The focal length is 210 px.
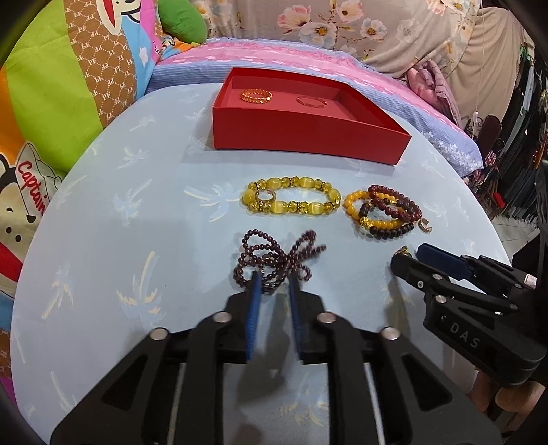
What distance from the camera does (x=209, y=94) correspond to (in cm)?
33.0

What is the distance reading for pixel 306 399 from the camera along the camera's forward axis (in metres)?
0.088

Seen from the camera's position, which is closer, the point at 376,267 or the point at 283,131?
the point at 376,267

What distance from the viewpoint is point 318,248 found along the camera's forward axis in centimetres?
15.3

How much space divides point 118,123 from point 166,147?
0.150m

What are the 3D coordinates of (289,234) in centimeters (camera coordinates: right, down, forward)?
(1.1, 0.9, 15.9)

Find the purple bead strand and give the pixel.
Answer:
[278, 259]

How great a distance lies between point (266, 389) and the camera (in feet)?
0.297

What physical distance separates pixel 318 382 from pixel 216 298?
8.2 cm

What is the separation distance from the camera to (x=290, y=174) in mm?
202

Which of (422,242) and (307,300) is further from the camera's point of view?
(422,242)

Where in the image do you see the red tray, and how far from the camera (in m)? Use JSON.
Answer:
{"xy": [308, 137], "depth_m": 0.211}

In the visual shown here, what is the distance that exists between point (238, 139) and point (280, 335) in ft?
0.604

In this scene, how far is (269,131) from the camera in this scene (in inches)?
7.96

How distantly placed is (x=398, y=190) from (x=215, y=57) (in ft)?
1.871

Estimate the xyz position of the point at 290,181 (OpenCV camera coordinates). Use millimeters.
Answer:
(15, -37, 190)

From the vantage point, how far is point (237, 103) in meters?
0.301

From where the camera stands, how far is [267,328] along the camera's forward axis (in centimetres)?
11.4

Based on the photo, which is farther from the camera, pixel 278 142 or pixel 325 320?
pixel 278 142
